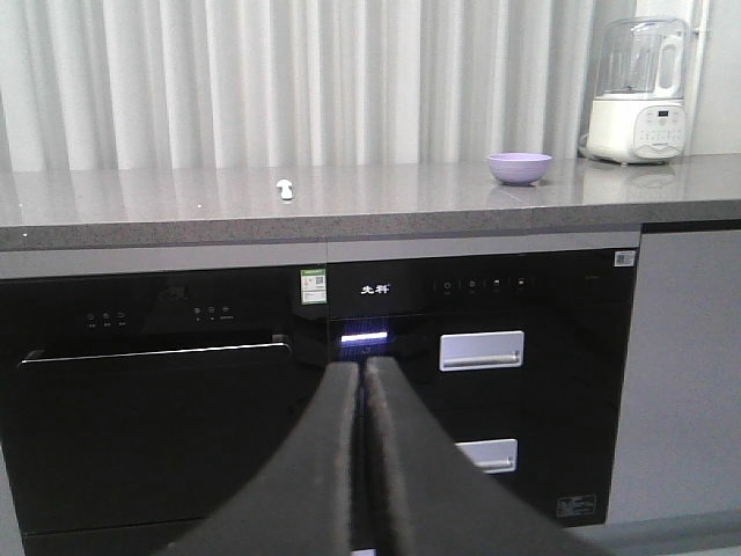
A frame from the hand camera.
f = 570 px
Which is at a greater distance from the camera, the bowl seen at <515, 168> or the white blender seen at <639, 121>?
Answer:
I'd go with the white blender.
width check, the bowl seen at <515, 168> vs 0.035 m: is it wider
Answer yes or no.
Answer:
yes
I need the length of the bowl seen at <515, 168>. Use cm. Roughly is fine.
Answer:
Roughly 11 cm.
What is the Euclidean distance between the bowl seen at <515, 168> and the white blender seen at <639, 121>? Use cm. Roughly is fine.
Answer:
Just about 45 cm.
